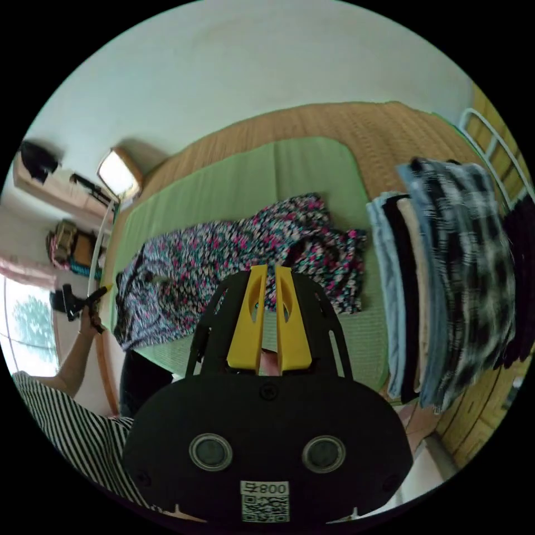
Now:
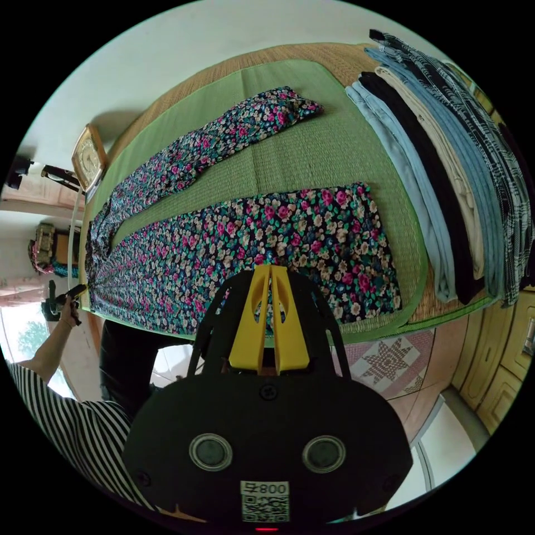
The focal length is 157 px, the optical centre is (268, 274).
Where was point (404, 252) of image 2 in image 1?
[375, 362]
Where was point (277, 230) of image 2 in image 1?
hidden
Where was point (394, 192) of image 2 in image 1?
[380, 319]
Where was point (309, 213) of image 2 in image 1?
hidden
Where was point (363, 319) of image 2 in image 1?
hidden
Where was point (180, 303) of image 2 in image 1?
hidden
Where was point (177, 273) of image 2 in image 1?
hidden
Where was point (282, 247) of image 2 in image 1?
hidden
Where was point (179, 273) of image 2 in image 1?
hidden
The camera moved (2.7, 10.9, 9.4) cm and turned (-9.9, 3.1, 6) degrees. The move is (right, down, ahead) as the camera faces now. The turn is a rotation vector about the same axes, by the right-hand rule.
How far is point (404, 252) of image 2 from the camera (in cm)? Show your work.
In image 1: (375, 362)
Lens distortion: too large to triangulate
Estimated depth ≈ 12.9 cm
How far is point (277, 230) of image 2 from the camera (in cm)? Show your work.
In image 1: hidden, so can't triangulate
Estimated depth ≈ 16.8 cm
